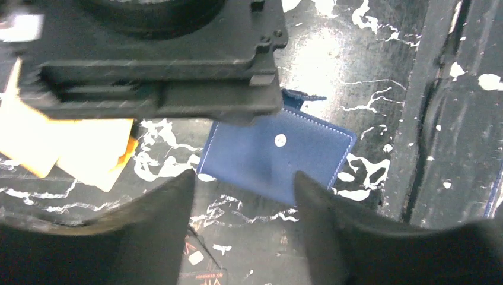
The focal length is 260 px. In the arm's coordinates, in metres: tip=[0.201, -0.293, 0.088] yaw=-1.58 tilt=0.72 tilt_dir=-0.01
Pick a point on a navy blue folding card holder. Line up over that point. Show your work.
Navy blue folding card holder: pixel (254, 157)
Going straight down, the gripper lands at: (243, 159)
Gap right in the picture ≈ 0.008 m
Gap up in the picture ≈ 0.001 m
Picture right, in the arm's axes = (cos(yaw), sin(yaw)) = (cos(-1.58), sin(-1.58)) = (-0.009, -1.000)
Picture up, in the arm's axes = (-sin(yaw), cos(yaw)) = (1.000, -0.009)
Move = gap right × picture right + gap up × picture up = 0.008 × (-0.009, -1.000) + 0.001 × (1.000, -0.009) = (0.001, -0.008) m
New position = tip + move = (0.201, -0.293) + (0.001, -0.008) = (0.202, -0.301) m
Length of the move = √(0.001² + (-0.008)²) = 0.008 m
Lined up before the move (within 0.02 m)? 0.008 < 0.02, so yes
